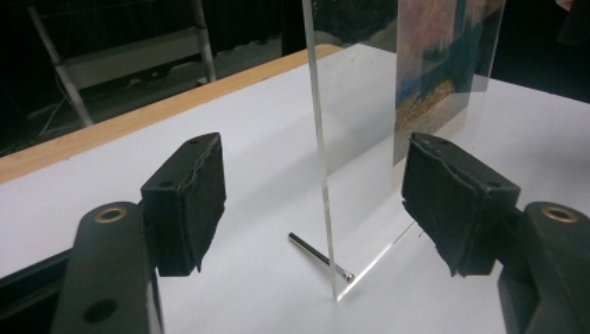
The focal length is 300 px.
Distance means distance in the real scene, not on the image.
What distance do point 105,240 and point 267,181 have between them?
0.27 m

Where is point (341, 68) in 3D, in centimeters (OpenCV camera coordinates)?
(2.3, -4.9, 15.0)

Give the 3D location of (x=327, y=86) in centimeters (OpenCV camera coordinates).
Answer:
(1.6, -3.9, 14.6)

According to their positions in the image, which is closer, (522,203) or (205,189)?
(205,189)

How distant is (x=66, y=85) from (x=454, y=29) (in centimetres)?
170.1

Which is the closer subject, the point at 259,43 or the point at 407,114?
the point at 407,114

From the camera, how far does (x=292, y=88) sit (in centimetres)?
51.7

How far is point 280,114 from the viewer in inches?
17.53

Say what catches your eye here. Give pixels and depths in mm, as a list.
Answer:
- pin [316, 248]: 264 mm

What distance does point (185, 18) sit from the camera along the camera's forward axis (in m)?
1.92

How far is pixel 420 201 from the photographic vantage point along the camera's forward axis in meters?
0.10

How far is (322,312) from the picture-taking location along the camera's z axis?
8.68 inches

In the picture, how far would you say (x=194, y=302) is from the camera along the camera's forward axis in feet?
0.74

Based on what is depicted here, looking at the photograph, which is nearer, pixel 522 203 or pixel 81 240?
pixel 81 240

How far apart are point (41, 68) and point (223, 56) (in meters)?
1.24

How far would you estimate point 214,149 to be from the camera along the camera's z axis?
3.78 inches

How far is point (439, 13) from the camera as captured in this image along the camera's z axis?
200 mm

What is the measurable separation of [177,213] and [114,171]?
1.066ft
